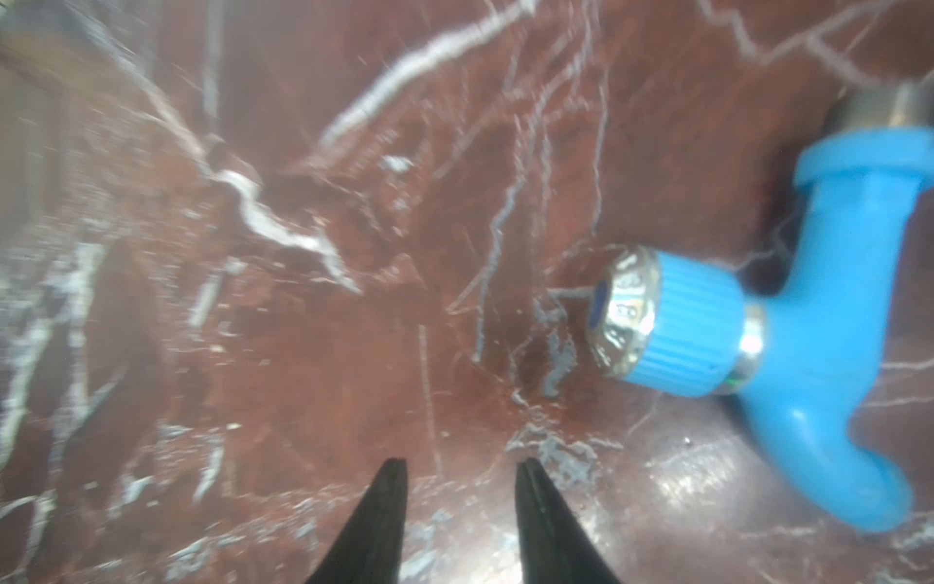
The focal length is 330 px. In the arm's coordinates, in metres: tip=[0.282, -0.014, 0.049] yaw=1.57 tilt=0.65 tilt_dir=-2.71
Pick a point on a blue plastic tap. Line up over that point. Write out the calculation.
Blue plastic tap: pixel (809, 344)
Going straight down, the gripper lands at: (491, 432)
Gap right in the image ≈ 0.090 m
Gap up in the image ≈ 0.036 m
Image right, in the arm's axes = (cos(yaw), sin(yaw)) = (cos(1.57), sin(1.57)) = (0.001, 1.000)
Image up, in the arm's axes = (-sin(yaw), cos(yaw)) = (-1.000, 0.001)
Move = gap right · image right + gap up · image up = 0.090 · (0.001, 1.000) + 0.036 · (-1.000, 0.001) = (-0.036, 0.090) m
Goal = tip + move = (0.282, -0.014) + (-0.036, 0.090) = (0.246, 0.076) m
Length of the move = √((-0.036)² + 0.090²) = 0.097 m
Lined up before the move (within 0.02 m)? 0.097 ≥ 0.02, so no
